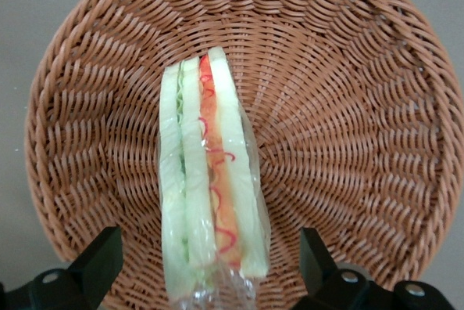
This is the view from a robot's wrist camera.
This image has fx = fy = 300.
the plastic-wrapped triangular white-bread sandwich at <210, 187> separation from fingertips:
30 millimetres
